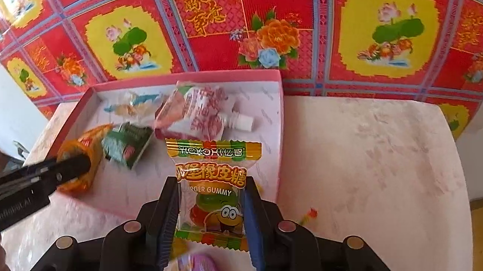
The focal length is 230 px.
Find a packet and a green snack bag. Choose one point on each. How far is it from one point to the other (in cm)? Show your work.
Packet: at (210, 169), depth ≈ 11.1 cm
Green snack bag: at (124, 143), depth ≈ 22.5 cm
Offset in the image plane ≈ 8.9 cm
Depth offset = 22.5 - 11.1 = 11.4 cm
Straight-line distance = √(offset in the image plane² + depth offset²) = √(8.9² + 11.4²) = 14.5 cm
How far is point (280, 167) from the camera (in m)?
0.170
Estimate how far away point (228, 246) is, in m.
0.108
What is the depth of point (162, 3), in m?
0.203
